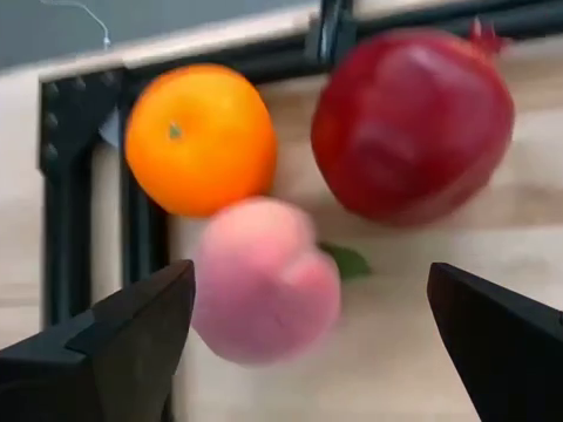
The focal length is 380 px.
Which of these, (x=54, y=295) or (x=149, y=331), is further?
(x=54, y=295)

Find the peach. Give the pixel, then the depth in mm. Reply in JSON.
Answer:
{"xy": [263, 279], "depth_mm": 142}

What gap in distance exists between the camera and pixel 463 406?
179 mm

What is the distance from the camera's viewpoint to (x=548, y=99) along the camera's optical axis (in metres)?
0.19

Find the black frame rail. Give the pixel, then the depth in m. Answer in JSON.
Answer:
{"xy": [72, 201], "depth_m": 0.227}

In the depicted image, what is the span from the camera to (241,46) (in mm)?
212

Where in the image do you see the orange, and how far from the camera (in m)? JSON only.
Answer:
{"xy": [201, 138], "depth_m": 0.169}

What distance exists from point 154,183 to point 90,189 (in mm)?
82

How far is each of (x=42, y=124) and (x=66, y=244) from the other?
0.246ft

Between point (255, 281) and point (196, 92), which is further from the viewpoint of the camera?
point (196, 92)

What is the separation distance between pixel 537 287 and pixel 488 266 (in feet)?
0.08

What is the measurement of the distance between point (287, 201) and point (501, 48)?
0.429 feet

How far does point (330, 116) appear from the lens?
0.515 ft

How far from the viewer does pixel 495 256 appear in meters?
0.18

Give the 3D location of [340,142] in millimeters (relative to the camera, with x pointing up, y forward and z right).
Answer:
(27, 151, 24)

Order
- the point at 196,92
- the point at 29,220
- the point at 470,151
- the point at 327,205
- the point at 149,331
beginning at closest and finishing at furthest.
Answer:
the point at 149,331
the point at 470,151
the point at 196,92
the point at 327,205
the point at 29,220

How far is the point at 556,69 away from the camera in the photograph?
7.32 inches

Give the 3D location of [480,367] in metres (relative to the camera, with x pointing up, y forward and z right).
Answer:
(-0.035, 0.083, 0.044)

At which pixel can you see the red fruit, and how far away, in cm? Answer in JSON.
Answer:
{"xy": [412, 124], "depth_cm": 13.8}

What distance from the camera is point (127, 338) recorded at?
0.07m

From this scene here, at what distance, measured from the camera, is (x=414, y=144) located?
0.447 feet
